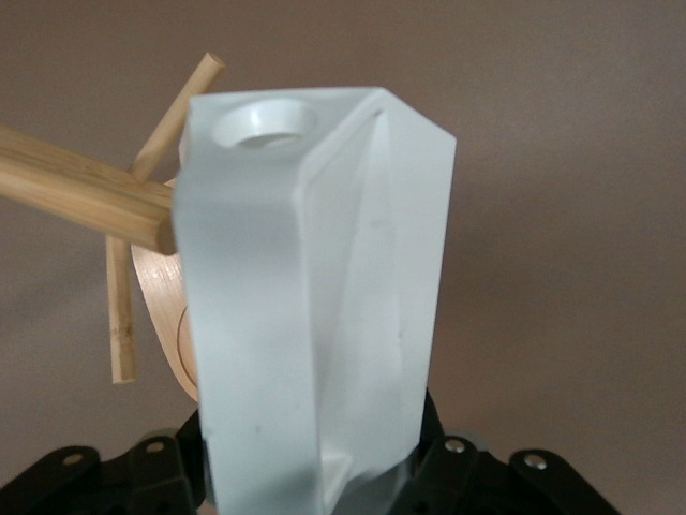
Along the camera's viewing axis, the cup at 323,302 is 0.09 meters out.
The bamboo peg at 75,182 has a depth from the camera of 0.09 meters.
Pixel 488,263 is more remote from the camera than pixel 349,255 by 0.28 meters.
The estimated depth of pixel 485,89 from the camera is 0.37 meters.
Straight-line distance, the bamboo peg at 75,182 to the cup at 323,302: 0.06 meters.
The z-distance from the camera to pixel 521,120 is 0.37 meters.
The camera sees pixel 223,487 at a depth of 0.10 meters.
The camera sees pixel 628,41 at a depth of 0.37 meters.
